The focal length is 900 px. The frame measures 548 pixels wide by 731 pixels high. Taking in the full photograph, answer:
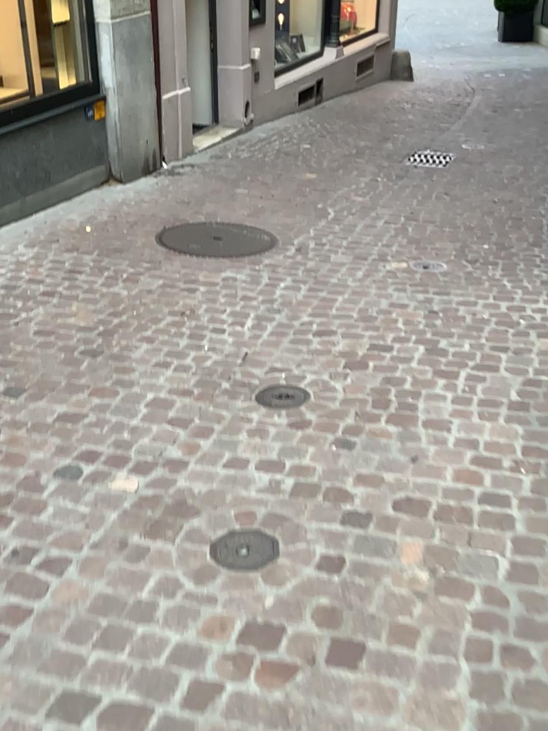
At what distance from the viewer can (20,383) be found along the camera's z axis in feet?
11.2

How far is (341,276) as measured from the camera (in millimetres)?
4605

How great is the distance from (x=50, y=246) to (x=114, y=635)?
122 inches

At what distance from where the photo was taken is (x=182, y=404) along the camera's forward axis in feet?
10.8

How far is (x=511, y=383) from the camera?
134 inches

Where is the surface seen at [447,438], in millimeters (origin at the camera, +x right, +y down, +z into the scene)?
(579, 244, 3033)

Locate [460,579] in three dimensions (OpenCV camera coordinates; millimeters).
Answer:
(480, 551, 2360)

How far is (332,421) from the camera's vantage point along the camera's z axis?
3170mm

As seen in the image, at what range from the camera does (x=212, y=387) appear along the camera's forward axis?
342 cm

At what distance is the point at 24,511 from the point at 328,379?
1306 millimetres

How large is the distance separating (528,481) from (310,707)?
1127 millimetres

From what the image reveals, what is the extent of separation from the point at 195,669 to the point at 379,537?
693mm

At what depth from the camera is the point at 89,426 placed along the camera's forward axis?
3131 millimetres

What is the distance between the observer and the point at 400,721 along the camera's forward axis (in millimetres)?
1935

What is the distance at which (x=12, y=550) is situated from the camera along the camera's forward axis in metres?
2.47

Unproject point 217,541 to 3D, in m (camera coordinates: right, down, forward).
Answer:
(-0.16, 0.49, 2.55)
